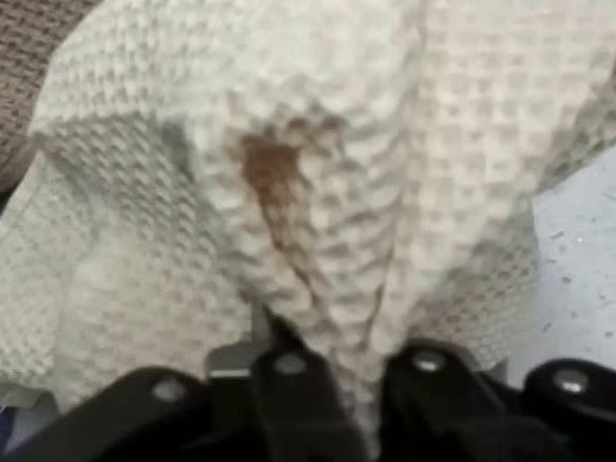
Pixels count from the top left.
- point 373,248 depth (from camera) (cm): 13.5
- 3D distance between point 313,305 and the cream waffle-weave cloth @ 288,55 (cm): 4.0
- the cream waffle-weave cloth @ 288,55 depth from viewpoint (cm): 12.7
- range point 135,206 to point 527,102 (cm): 6.8
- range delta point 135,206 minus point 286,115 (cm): 3.0
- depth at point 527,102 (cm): 13.7
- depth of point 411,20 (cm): 13.5
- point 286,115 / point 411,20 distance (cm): 2.5
